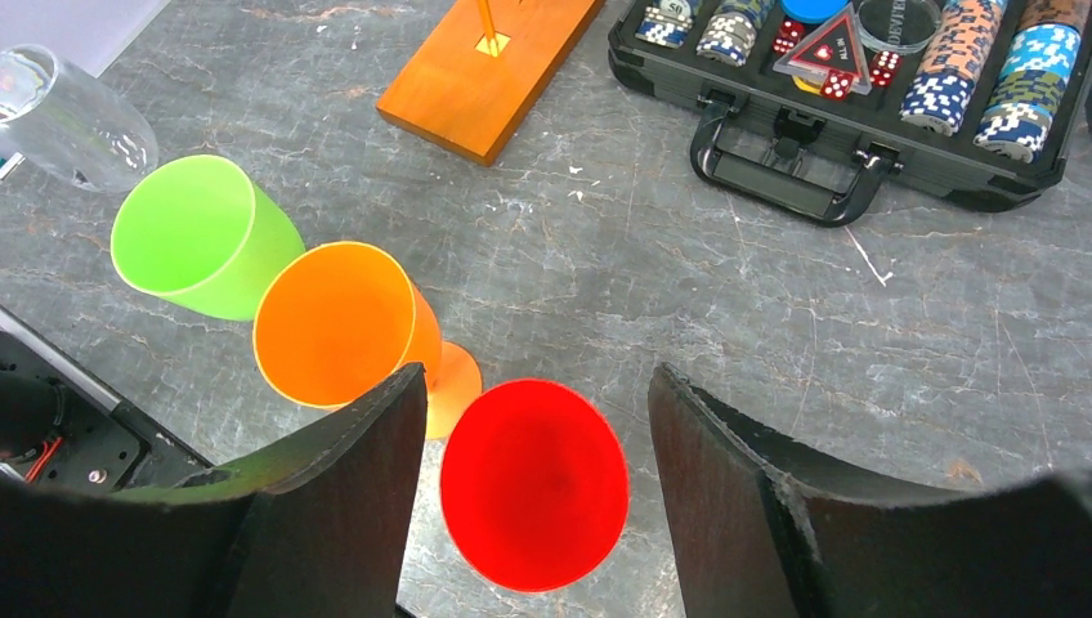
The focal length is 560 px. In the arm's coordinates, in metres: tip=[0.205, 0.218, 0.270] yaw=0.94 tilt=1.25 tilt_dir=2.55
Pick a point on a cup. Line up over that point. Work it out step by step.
Cup: pixel (532, 470)
Where the gripper would land: (570, 434)
Offset right in the picture: about -0.019 m
Offset up in the picture: about -0.015 m
Picture right, in the arm's axes = (cos(yaw), sin(yaw)) = (cos(0.94), sin(0.94)) = (0.590, 0.808)
Picture up, in the arm's axes = (-sin(yaw), cos(yaw)) = (-0.808, 0.590)
Move = offset right * picture right + offset up * picture up = -0.019 * (0.590, 0.808) + (-0.015) * (-0.808, 0.590) = (0.001, -0.024) m
New position = tip + move = (0.205, 0.218) + (0.001, -0.024) = (0.206, 0.194) m
Length of the move = sqrt(0.001^2 + (-0.024)^2) = 0.024 m
Lined up to begin with (within 0.02 m)? 0.024 >= 0.02, so no
